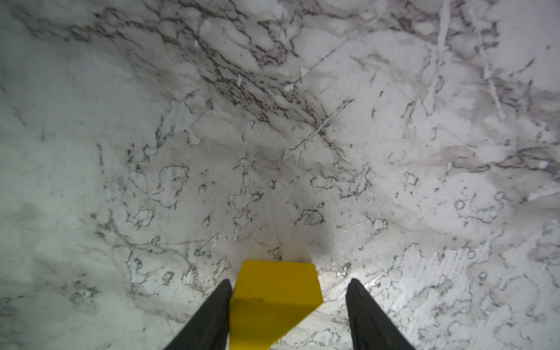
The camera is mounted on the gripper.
What's the depth of point (472, 195) in this frame (cm)? Answer: 10.9
What's the depth of point (182, 221) in this frame (cm)? Answer: 10.8
What's the depth of the yellow wedge seen at (273, 303) in this frame (cm)? Answer: 8.1
What's the depth of point (423, 83) in this frame (cm)? Answer: 9.9
What's the depth of point (343, 165) in this frame (cm)? Answer: 10.5
What's the depth of point (93, 194) in this frame (cm)? Answer: 10.5
Need depth of point (162, 337) from the camera. (in cm) Answer: 12.1
Report the depth value at point (206, 255). (in cm) Answer: 11.2
